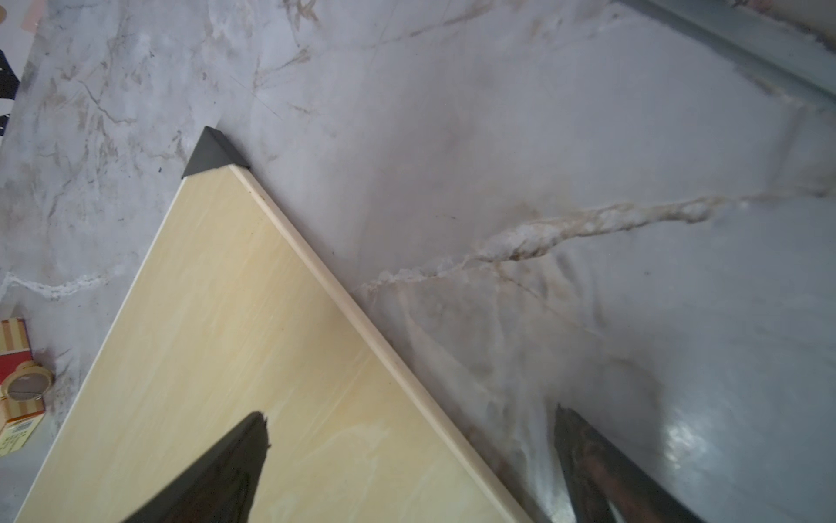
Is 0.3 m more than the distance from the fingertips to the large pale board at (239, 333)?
yes
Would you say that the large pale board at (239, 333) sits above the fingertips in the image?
yes
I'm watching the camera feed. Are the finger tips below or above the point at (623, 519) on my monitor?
above
